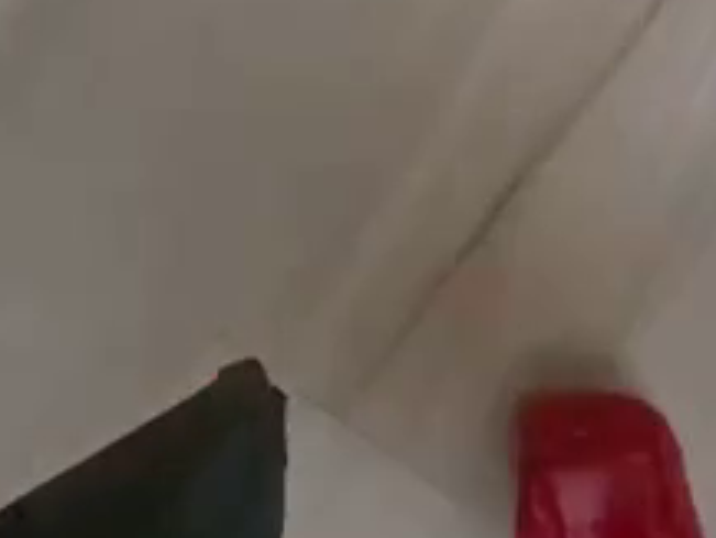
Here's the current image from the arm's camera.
what depth is point (94, 394) at
Answer:
15.3 centimetres
If you measured straight from point (34, 54) to point (84, 401) with a ruler, what would you get?
Answer:
4.7 centimetres
In the actual world, point (94, 394) is how far from point (635, 186)?
Answer:
7.9 centimetres
Guess how far point (34, 54) is from the lens.
Answer:
14.7 centimetres
For point (595, 513) and point (84, 401), which is farther from the camera?
Answer:
Point (84, 401)
Find the depth of point (423, 269).
Answer:
14.6 centimetres
depth from camera for point (635, 186)
Answer:
14.1 centimetres
